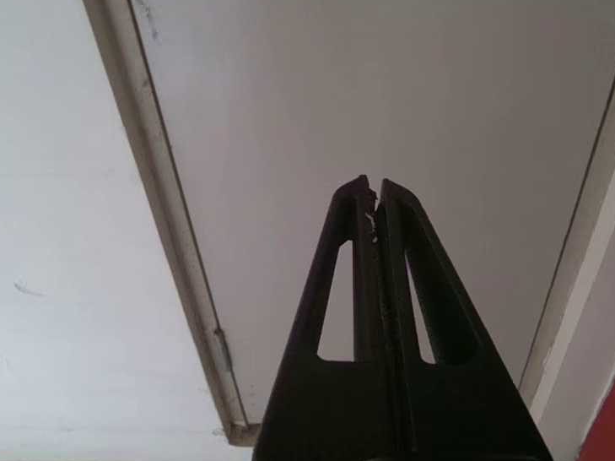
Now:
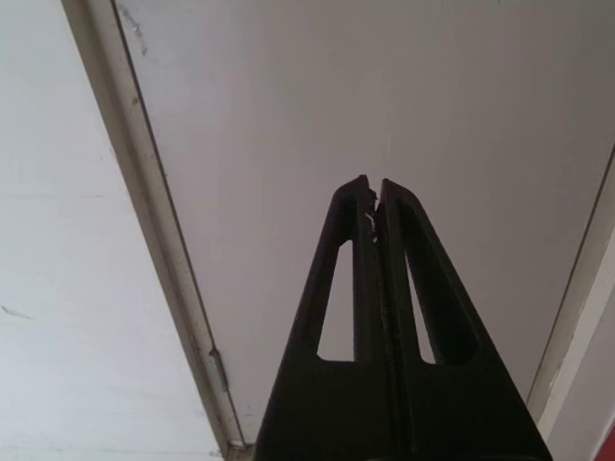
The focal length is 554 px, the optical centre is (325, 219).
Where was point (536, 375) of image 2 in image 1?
[529, 354]
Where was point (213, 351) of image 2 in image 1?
[217, 330]
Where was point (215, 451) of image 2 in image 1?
[219, 430]
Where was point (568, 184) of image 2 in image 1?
[556, 163]
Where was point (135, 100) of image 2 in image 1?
[145, 82]
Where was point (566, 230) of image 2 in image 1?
[556, 209]
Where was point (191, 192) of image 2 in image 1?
[197, 172]
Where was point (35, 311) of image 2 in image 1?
[46, 290]
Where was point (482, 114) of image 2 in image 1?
[474, 95]
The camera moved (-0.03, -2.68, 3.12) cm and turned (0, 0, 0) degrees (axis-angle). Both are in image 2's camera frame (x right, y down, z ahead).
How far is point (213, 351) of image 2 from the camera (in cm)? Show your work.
In image 1: (217, 330)
Lens distortion: small
Corrected for the turn = (217, 330) rotated by (0, 0, 0) degrees = (217, 330)
Disparity in y = 330 - 351 = -21 px
Pixels from centre = 330 - 219 = 111 px
Depth = (focal length · move down - pixels from centre · move ahead) / disparity = (554 · (-2.68) - 111 · 3.12) / (-21) = (-1484.72 - 346.32) / (-21) = -1831.04 / (-21) = 87.2 cm
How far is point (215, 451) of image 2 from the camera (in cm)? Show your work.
In image 1: (219, 430)
Lens distortion: small
Corrected for the turn = (219, 430) rotated by (0, 0, 0) degrees = (219, 430)
Disparity in y = 430 - 451 = -21 px
Pixels from centre = 430 - 219 = 211 px
Depth = (focal length · move down - pixels from centre · move ahead) / disparity = (554 · (-2.68) - 211 · 3.12) / (-21) = (-1484.72 - 658.32) / (-21) = -2143.04 / (-21) = 102.0 cm
